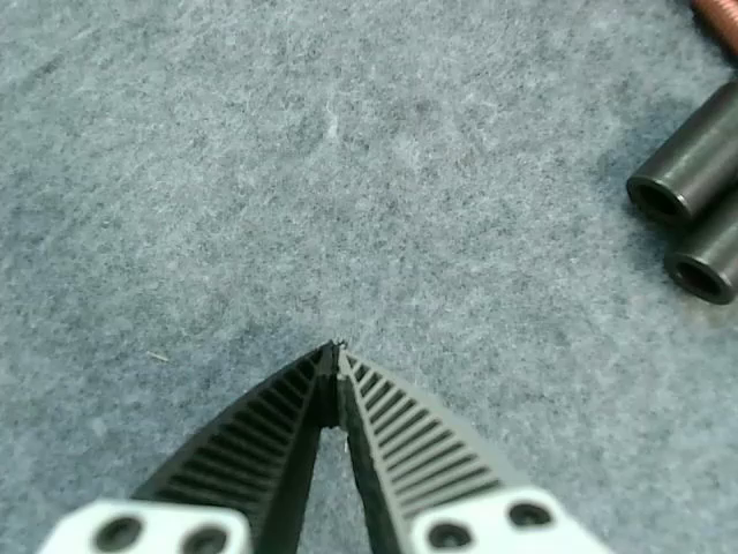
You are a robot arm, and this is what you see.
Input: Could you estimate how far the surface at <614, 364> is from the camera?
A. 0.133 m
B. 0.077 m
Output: A
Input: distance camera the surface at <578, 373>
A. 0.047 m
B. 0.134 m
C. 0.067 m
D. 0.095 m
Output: B
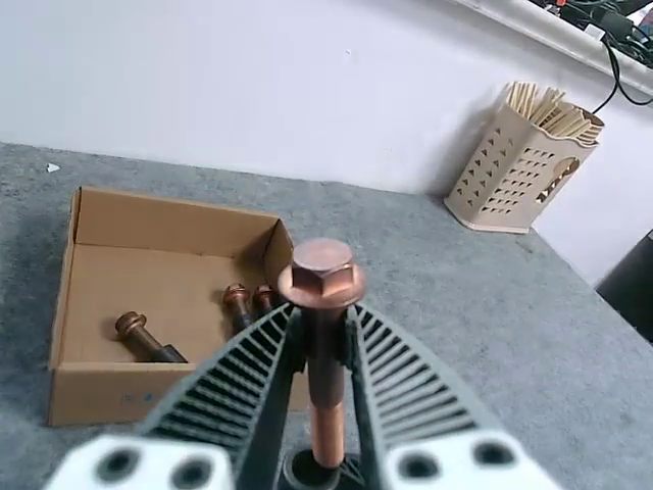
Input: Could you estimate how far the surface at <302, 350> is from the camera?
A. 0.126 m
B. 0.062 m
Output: A
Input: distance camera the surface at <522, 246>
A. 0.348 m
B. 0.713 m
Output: B
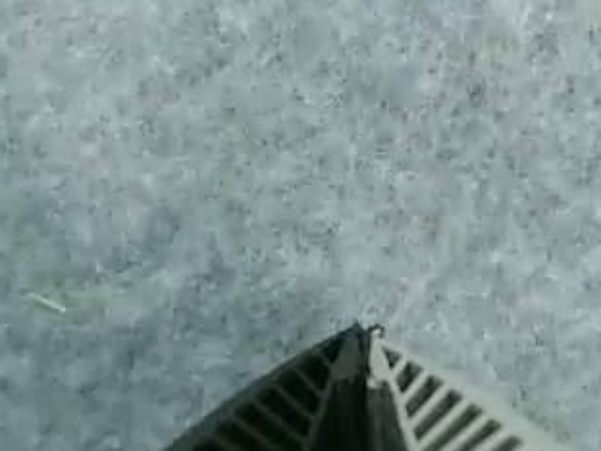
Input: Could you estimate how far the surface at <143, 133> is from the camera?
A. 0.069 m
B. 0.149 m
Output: B
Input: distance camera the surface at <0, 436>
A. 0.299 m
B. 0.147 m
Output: B
